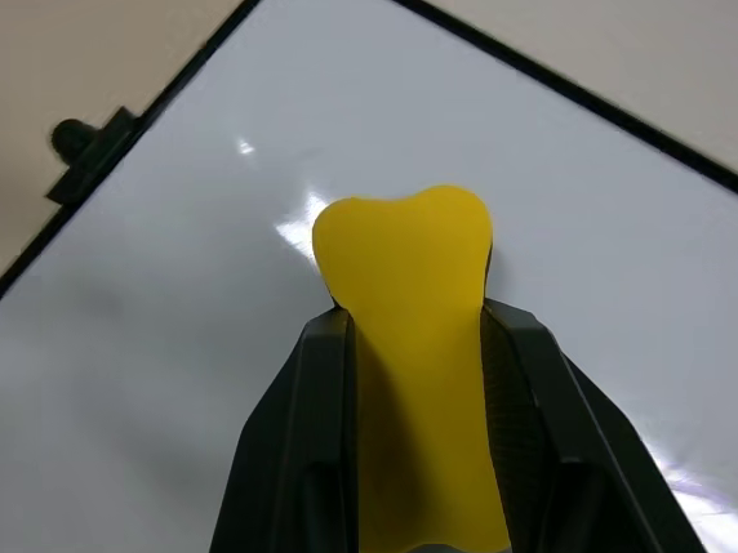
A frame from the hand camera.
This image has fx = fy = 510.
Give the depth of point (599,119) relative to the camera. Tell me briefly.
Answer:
The camera sees point (599,119) at a depth of 0.126 meters.
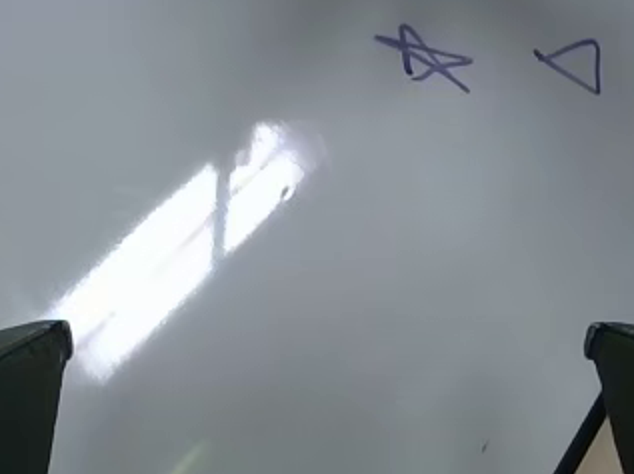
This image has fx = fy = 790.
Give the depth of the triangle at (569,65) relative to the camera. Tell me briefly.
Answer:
The camera sees the triangle at (569,65) at a depth of 0.251 meters.
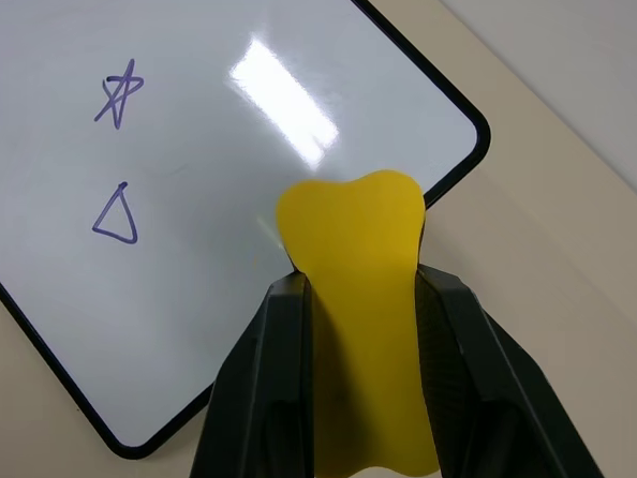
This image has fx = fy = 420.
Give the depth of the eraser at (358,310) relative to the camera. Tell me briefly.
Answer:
The camera sees the eraser at (358,310) at a depth of 0.093 meters.
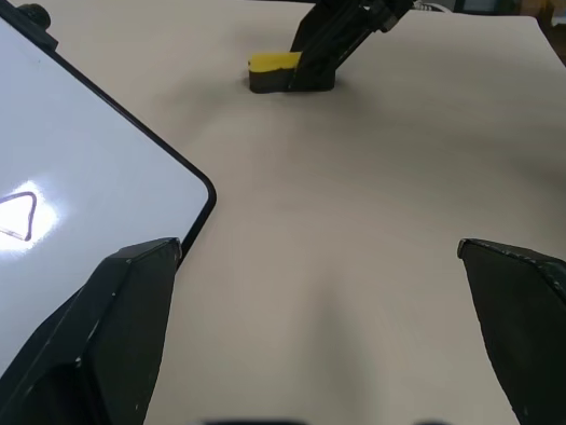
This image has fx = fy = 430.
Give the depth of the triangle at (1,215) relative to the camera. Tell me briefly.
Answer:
The camera sees the triangle at (1,215) at a depth of 0.151 meters.
